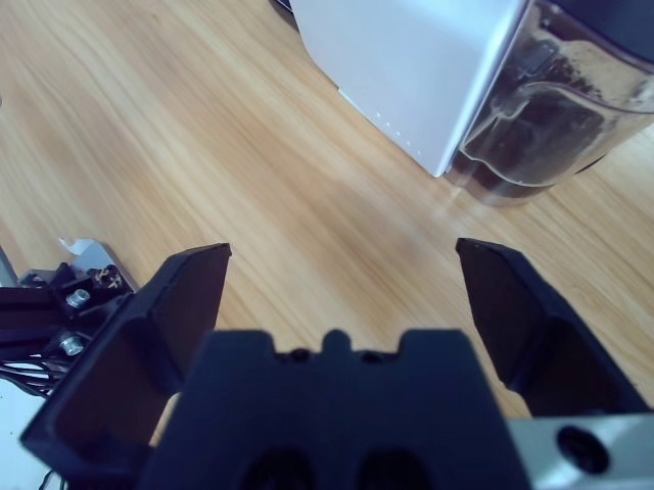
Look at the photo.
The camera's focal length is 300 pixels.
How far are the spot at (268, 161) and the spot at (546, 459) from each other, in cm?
29.1 cm

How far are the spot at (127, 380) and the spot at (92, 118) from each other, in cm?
38.6 cm

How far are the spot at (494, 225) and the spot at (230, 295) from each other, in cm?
23.9 cm

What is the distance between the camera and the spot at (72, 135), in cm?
33.1 cm

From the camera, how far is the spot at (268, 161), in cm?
29.0 cm

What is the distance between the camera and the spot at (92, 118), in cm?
32.9 cm

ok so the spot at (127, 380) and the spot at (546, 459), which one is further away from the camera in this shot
the spot at (127, 380)

